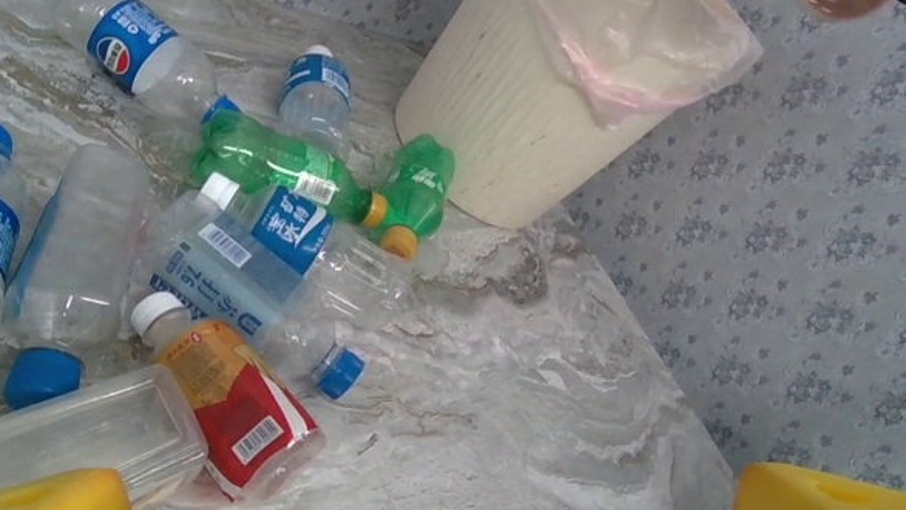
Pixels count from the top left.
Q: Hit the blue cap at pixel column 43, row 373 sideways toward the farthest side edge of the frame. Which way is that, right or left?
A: right
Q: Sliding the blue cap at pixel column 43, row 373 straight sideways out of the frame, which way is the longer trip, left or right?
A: right
